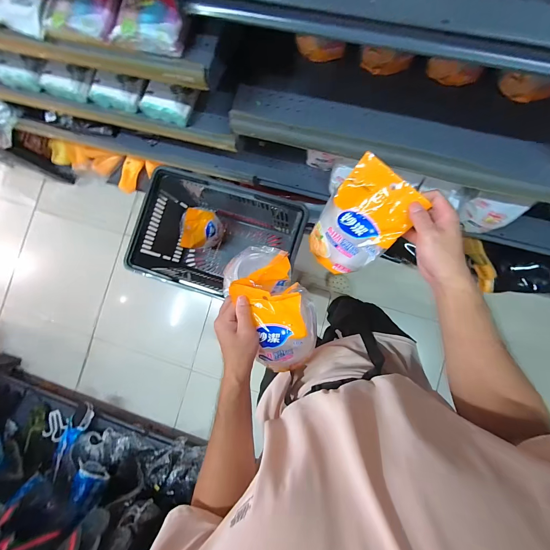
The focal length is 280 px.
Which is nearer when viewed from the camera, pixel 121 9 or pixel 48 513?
pixel 121 9

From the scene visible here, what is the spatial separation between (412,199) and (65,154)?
194.5cm

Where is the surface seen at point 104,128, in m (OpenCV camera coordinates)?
(-0.704, -0.602, 1.173)

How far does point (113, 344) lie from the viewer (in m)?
1.815

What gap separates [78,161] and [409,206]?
1.912 m

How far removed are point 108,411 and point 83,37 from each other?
163.5 cm

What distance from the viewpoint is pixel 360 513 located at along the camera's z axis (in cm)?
20.5

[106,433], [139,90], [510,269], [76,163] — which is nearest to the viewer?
[139,90]

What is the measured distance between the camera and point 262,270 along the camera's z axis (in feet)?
1.575

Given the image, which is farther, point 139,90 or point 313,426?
point 139,90

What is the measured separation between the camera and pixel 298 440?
31.9 cm

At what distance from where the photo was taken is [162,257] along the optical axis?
990 millimetres

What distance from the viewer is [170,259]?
3.365ft

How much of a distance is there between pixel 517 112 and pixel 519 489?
2.844 ft

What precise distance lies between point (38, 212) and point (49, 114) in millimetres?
1141

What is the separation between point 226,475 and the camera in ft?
1.295

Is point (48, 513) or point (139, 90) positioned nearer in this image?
point (139, 90)

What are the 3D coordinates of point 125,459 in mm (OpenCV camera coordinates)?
(-738, 910, 1379)

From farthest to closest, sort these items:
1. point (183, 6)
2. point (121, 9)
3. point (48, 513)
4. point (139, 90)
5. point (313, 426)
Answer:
point (48, 513)
point (139, 90)
point (121, 9)
point (183, 6)
point (313, 426)

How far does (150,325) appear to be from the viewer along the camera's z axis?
1.925 metres

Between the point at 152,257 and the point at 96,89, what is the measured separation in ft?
1.652

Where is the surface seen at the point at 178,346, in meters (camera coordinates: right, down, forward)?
(-0.682, 0.508, 1.991)

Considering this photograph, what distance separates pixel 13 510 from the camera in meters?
0.949
